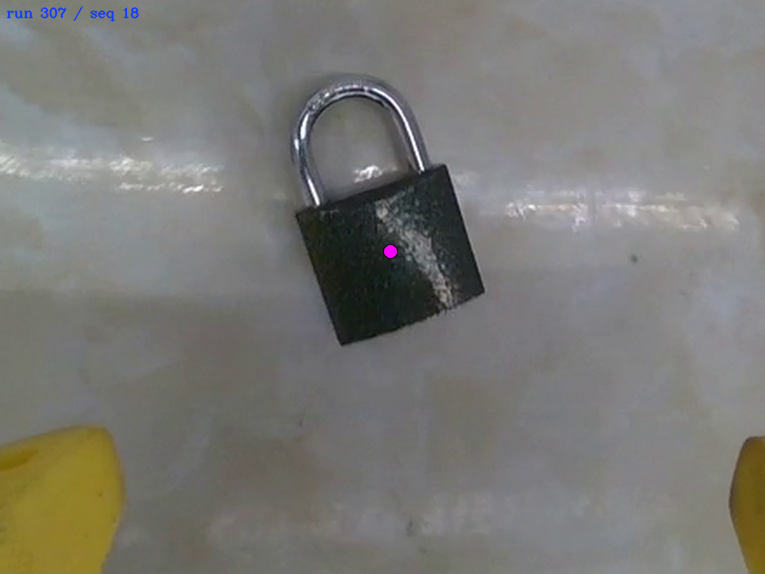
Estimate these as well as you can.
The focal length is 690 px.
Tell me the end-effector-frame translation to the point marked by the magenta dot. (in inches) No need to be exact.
left: 0 inches; up: 0 inches; forward: 2 inches
